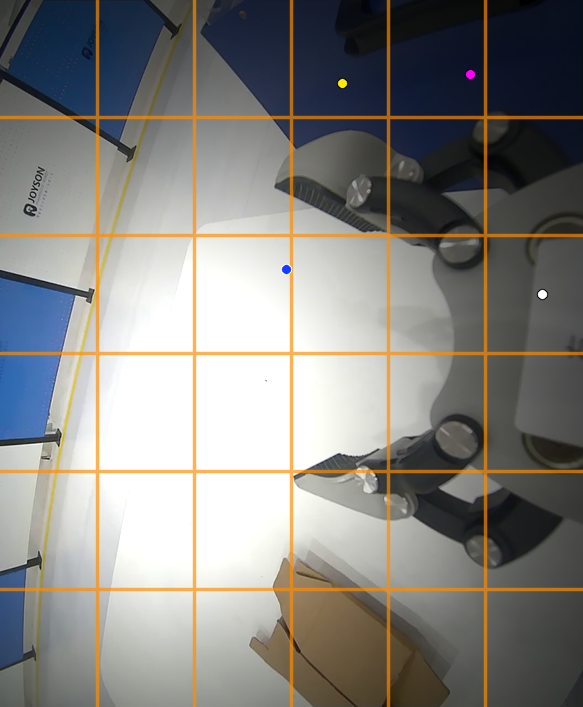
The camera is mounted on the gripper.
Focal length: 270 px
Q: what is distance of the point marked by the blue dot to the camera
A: 34.6 cm from the camera.
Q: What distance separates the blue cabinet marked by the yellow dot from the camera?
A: 22.6 cm.
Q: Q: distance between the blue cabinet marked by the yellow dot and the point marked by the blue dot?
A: I'd say 18.1 cm.
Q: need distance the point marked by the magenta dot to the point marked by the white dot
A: About 24.8 cm.
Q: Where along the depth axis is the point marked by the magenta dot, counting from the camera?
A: The depth is 18.2 cm.
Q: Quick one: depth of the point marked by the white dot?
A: 4.6 cm from the camera.
